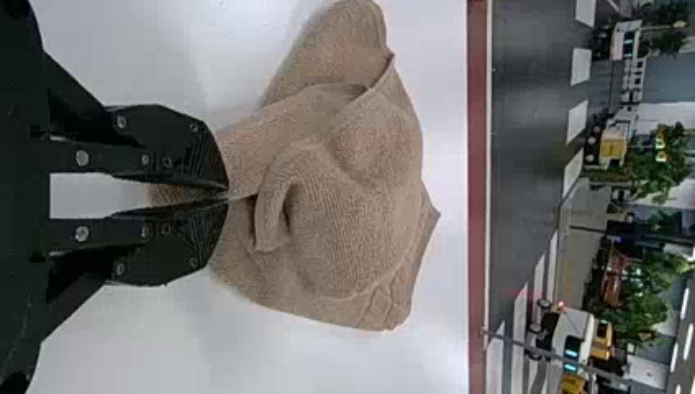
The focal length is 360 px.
the surface at [669, 251] depth value ... 367 inches
the surface at [554, 151] range from camera ... 195 inches
depth at the surface at [386, 105] ... 11 inches
the surface at [97, 371] z distance from camera ... 8 inches
shallower of the surface at [559, 150] and the surface at [123, 334] ... The surface at [123, 334]
distance between the surface at [277, 143] and the surface at [123, 334] ... 6 inches
distance between the surface at [669, 251] and the surface at [559, 150] ... 281 inches
